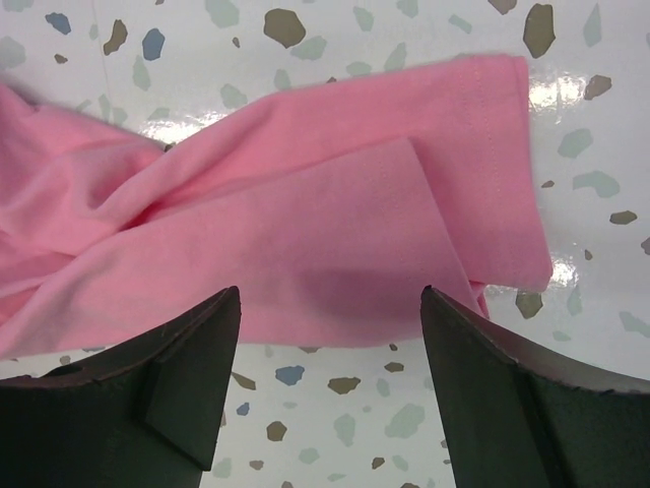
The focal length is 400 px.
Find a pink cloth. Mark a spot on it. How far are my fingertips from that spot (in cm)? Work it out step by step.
Where the fingertips would meet: pixel (329, 298), depth ~ 14.9 cm
Pink cloth: pixel (332, 198), depth ~ 17.7 cm
Ahead = object depth - fingertip depth = 17.7 - 14.9 = 2.8 cm
Right of the fingertips ~ 0.1 cm
Down from the fingertips ~ -4.1 cm
Straight-line distance = sqrt(ahead**2 + right**2 + down**2) = sqrt(2.8**2 + 0.1**2 + (-4.1)**2) = 5.0 cm
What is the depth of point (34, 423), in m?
0.050
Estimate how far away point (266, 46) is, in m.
0.191
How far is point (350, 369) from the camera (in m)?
0.223
